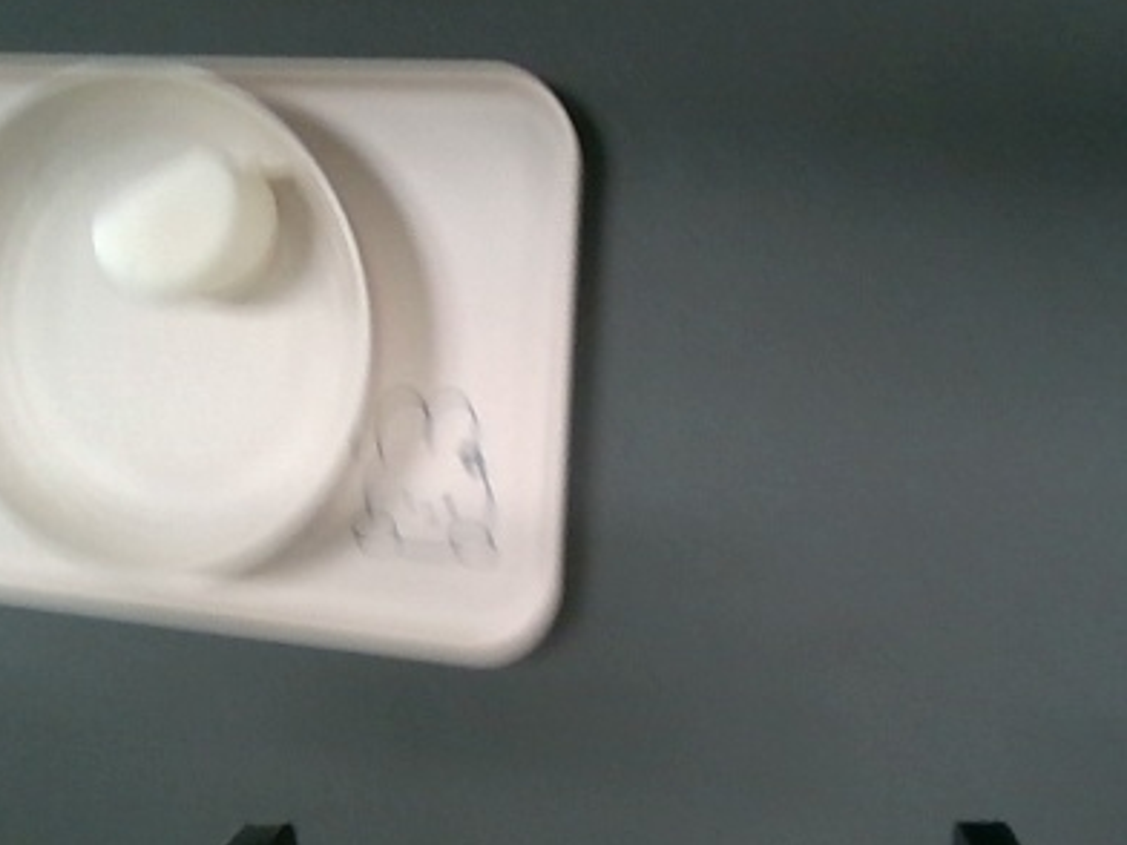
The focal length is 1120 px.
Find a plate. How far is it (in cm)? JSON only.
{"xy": [156, 435], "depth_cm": 44.9}
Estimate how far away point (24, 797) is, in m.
0.489
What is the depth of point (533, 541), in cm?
42.5
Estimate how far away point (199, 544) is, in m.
0.452
